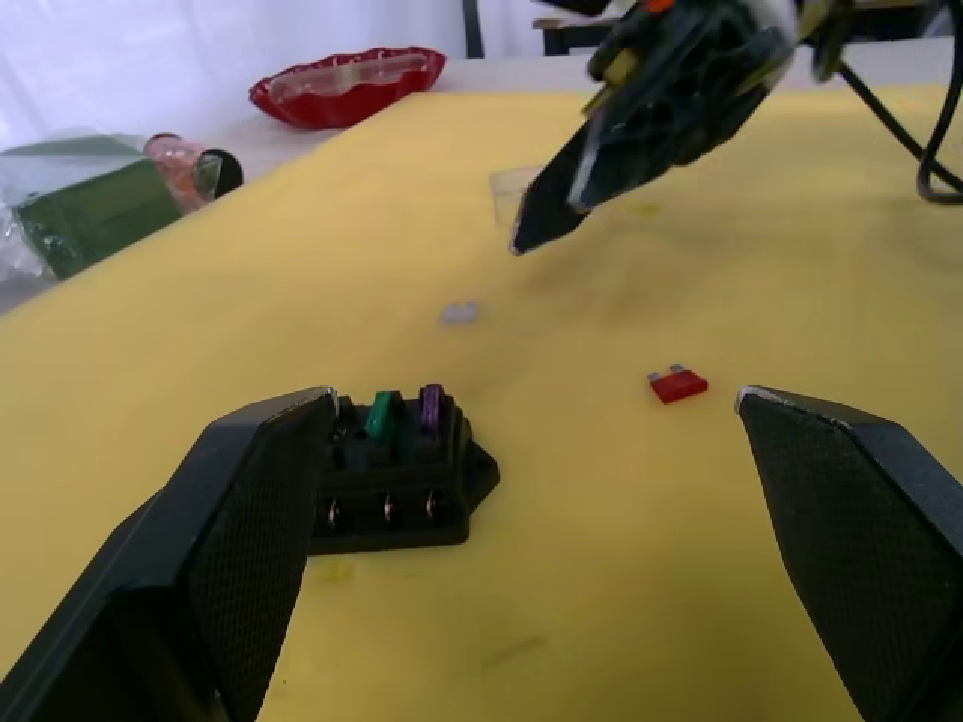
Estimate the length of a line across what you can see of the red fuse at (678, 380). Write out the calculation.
Physical size ~ 1.7 cm
Edges: (654, 389), (696, 375)
Size in the image = sqrt((696 - 654)**2 + (389 - 375)**2) = 44 px
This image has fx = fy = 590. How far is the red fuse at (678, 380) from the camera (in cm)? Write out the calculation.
Depth = focal length * physical size / size in the image = 590 * 1.7 / 44 = 22.8 cm
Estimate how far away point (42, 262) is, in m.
0.455
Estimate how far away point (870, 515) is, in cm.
6.7
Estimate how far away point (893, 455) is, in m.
0.069
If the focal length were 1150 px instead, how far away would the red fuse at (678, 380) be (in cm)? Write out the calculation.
Depth = focal length * physical size / size in the image = 1150 * 1.7 / 44 = 44.4 cm
